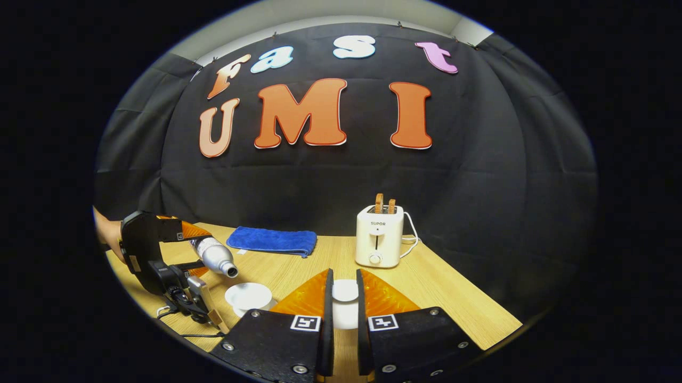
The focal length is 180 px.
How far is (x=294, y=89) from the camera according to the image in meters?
0.55

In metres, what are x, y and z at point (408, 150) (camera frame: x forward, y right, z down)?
(0.563, 0.239, -0.185)

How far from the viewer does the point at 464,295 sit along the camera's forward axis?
0.23 metres

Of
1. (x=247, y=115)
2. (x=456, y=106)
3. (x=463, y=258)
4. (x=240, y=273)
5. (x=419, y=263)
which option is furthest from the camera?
(x=247, y=115)

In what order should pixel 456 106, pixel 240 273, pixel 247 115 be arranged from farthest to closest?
pixel 247 115
pixel 456 106
pixel 240 273

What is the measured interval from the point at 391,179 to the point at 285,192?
0.41 metres

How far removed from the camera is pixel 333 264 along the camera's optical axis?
0.46 metres

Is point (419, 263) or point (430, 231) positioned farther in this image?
point (430, 231)

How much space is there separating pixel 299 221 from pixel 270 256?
0.715ft

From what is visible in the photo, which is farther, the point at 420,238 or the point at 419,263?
the point at 420,238

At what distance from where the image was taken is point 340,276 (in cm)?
39.3

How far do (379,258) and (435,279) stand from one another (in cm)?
16.1

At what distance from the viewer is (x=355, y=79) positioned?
1.710 feet

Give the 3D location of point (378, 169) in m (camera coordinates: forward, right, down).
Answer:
(0.597, 0.129, -0.109)

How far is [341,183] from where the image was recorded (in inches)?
24.53

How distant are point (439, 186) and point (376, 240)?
371 millimetres

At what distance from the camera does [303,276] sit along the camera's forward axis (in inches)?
15.28

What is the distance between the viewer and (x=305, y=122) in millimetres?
581

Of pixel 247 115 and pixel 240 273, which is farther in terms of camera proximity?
pixel 247 115

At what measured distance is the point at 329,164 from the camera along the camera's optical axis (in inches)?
24.07

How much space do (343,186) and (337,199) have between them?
0.198 ft

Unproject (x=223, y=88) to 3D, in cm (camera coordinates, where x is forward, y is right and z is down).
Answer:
(56.9, -65.6, -67.8)

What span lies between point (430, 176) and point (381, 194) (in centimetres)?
22.6
